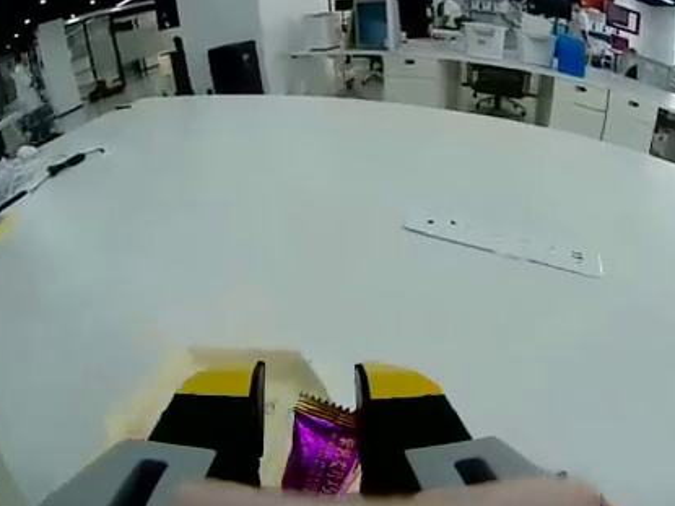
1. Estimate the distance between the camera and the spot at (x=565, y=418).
0.240 metres
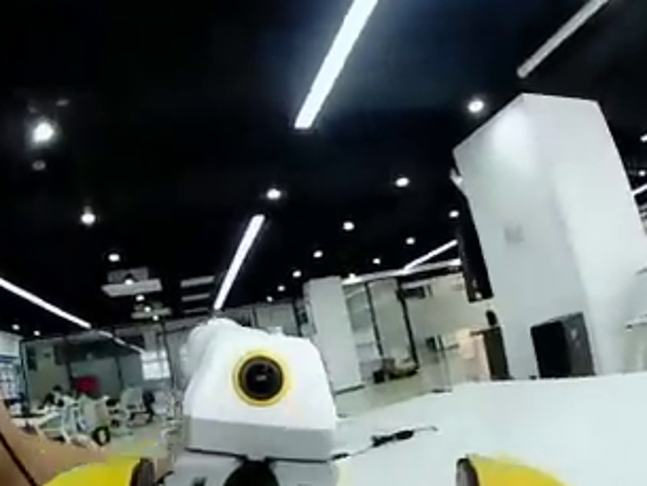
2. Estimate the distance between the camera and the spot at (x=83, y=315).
5.144 metres
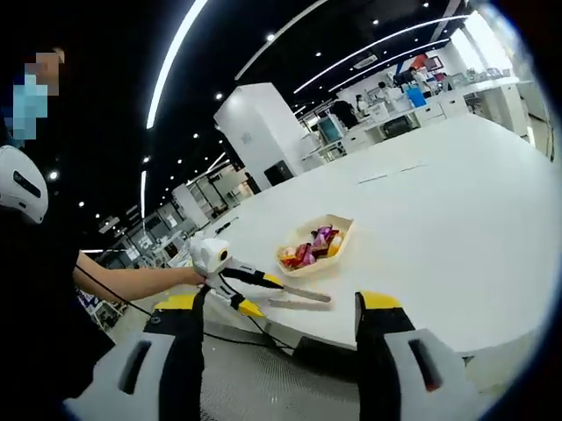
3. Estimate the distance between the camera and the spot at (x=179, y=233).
5.144 metres
